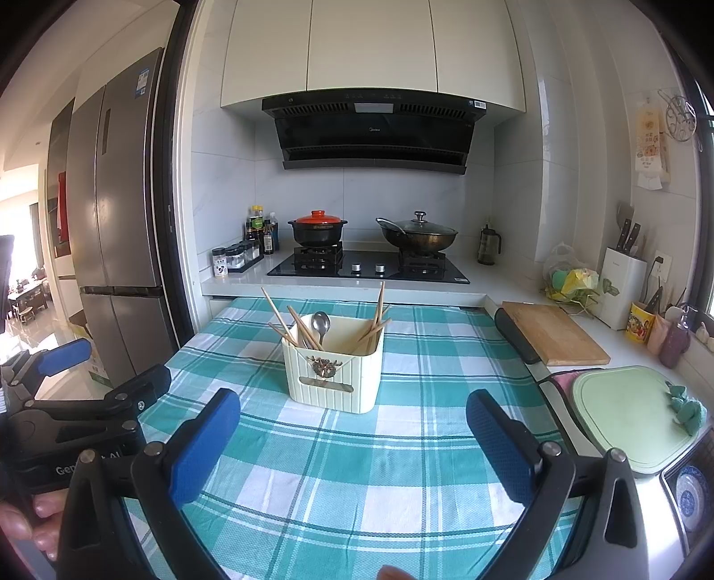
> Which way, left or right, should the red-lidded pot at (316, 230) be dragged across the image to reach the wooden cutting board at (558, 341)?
right
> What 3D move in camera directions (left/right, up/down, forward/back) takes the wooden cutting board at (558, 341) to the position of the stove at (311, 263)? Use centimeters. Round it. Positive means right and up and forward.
-66, +26, +59
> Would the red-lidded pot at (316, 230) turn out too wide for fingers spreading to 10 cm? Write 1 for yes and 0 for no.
1
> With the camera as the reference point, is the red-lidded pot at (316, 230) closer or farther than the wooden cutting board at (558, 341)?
farther
